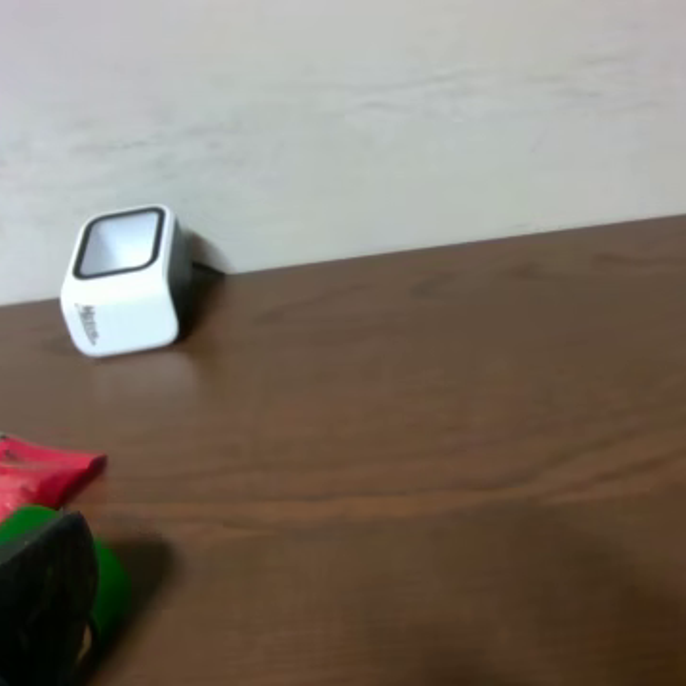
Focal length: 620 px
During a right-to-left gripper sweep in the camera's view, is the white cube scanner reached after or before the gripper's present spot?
after
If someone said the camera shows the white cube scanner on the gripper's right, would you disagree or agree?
disagree
